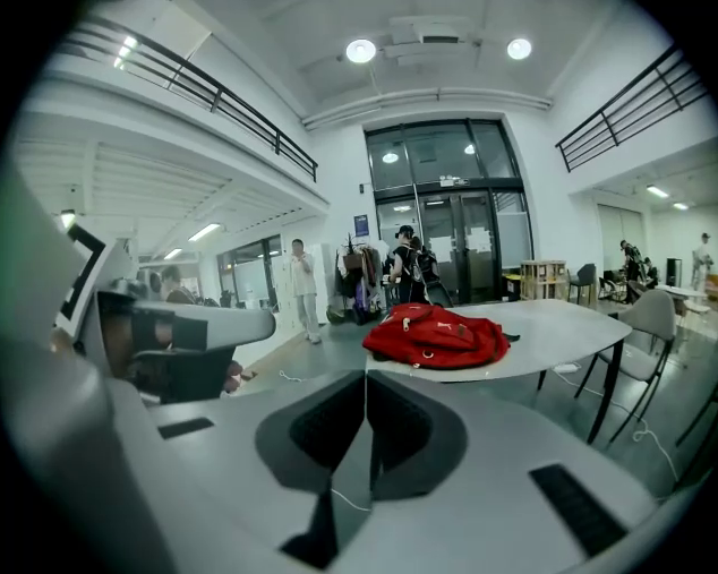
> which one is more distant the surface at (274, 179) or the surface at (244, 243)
the surface at (244, 243)
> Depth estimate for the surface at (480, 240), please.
10.3 feet
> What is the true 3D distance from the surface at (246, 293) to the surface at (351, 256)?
13.2 feet
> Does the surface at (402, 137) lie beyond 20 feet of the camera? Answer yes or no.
no
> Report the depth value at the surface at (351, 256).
10.2 feet
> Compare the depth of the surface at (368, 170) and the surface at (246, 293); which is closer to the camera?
the surface at (368, 170)
